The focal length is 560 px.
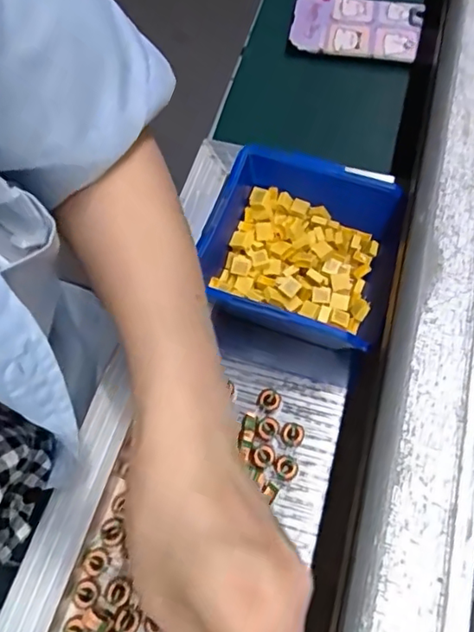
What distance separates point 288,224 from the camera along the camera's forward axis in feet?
1.325

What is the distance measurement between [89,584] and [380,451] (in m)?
0.203

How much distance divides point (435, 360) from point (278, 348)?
15.3cm

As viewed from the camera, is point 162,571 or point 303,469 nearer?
point 162,571

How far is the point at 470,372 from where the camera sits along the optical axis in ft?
0.886

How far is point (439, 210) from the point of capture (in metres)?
0.303

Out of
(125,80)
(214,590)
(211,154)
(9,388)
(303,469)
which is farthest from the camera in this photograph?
(211,154)

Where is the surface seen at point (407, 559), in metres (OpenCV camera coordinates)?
(0.073, 0.102, 0.239)

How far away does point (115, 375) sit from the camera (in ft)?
1.274

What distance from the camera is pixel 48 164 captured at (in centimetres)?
24.5

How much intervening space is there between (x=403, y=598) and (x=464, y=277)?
15.5cm

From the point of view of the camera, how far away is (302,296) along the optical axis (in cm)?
39.4

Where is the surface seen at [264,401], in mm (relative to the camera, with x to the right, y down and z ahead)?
(20, 57, 384)

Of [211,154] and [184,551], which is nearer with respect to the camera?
[184,551]

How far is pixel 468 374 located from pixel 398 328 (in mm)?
40

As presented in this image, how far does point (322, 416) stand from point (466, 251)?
0.150 m

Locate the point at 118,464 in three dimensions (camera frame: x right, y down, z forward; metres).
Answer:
(-0.075, 0.095, 0.378)

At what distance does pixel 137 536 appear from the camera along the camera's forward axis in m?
0.222

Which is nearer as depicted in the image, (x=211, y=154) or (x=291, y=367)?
(x=291, y=367)

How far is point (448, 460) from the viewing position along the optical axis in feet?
0.830

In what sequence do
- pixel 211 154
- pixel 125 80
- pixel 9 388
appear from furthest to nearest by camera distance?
pixel 211 154, pixel 125 80, pixel 9 388

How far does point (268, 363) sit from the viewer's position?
0.404 m

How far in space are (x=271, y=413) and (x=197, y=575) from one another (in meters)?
0.181
